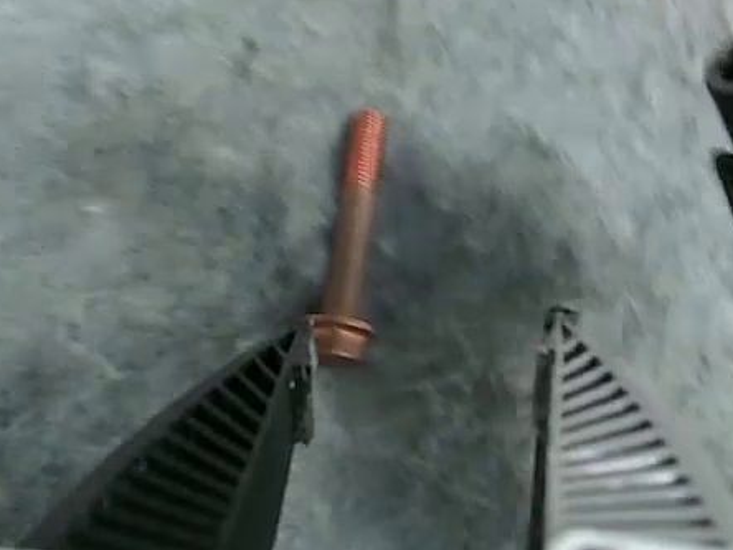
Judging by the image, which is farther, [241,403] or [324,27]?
[324,27]

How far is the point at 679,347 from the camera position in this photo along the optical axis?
21.8 centimetres

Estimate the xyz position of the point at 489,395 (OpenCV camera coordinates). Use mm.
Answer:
(34, 33, 209)

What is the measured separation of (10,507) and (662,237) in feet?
0.64

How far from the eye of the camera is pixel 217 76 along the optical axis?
0.733 ft

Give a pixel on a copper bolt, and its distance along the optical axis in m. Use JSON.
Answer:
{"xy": [350, 225], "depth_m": 0.214}

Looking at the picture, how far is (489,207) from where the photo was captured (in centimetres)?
22.2

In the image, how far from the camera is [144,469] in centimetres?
9.6

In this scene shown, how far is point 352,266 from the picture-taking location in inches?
8.30

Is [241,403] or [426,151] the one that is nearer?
[241,403]

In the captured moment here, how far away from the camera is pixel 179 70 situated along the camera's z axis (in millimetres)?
223

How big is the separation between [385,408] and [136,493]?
0.12m

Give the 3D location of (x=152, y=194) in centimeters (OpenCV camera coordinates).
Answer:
(-6.1, -2.3, 21.1)

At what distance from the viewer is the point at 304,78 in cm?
22.6

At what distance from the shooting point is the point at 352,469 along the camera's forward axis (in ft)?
0.65

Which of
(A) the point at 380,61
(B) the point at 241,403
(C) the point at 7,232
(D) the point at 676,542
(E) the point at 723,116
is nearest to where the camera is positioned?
(D) the point at 676,542

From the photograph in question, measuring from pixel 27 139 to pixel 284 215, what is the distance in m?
0.08
